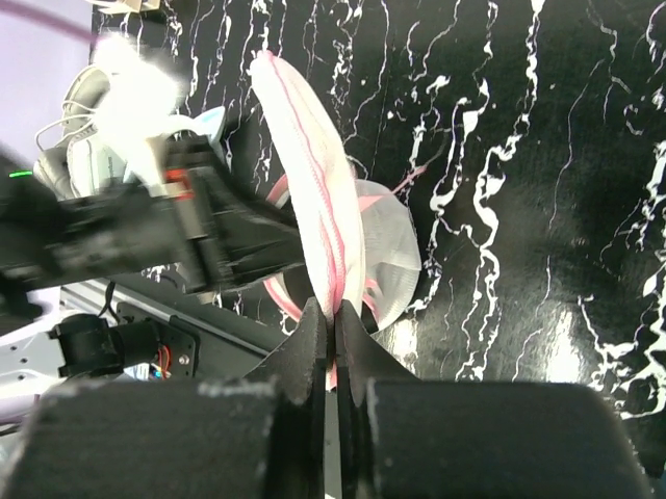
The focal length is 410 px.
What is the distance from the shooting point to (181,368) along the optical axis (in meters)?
0.576

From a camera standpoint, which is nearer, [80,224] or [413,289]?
[80,224]

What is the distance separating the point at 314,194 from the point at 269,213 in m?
0.160

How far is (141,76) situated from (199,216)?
81mm

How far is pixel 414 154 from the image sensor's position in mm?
391

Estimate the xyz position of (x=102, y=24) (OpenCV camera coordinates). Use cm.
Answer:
(-39.3, -38.5, 67.5)

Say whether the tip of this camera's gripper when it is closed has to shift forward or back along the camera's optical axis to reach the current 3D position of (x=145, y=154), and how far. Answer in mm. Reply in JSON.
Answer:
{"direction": "forward", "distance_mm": 79}

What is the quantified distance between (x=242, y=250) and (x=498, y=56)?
272 millimetres

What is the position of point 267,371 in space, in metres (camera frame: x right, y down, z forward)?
(-0.014, 0.024, 0.082)

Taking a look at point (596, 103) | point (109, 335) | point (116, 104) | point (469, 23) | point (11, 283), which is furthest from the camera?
point (109, 335)

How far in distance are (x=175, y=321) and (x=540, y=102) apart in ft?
1.741

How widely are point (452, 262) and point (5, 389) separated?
0.500 metres

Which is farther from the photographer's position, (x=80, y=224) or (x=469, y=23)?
(x=469, y=23)

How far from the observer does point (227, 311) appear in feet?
1.775

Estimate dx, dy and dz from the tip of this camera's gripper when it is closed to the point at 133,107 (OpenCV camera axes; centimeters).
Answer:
(-10.6, -9.7, 6.5)

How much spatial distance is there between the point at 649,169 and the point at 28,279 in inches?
16.67

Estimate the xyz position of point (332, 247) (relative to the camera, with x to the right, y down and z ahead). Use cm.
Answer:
(-0.1, -0.2, 12.7)

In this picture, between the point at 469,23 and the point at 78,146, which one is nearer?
the point at 469,23

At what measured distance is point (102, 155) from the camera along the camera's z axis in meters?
0.561

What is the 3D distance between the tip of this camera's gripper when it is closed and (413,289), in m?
0.248

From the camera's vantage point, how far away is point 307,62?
0.454m

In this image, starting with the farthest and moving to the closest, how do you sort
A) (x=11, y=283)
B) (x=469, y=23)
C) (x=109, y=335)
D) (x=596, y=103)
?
(x=109, y=335)
(x=469, y=23)
(x=596, y=103)
(x=11, y=283)

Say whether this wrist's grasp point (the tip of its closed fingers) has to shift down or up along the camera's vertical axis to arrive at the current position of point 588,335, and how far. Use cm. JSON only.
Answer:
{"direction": "down", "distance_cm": 4.5}

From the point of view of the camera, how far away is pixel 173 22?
576mm

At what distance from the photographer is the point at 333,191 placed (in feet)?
0.451

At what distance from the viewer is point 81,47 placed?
2.329ft

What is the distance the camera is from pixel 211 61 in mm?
536
